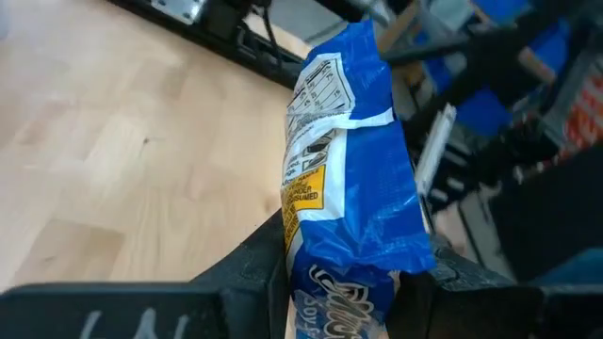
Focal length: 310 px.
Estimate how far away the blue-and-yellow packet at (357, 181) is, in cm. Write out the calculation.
Physical size ≈ 3.4 cm
Edge pixels: (281, 191), (413, 174)
Size in pixels = √((413 - 281)² + (191 - 174)²) = 133 px
Depth = focal length × physical size / size in pixels = 310 × 3.4 / 133 = 7.9 cm
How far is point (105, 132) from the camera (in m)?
0.264
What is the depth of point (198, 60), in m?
0.387
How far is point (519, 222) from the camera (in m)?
2.303
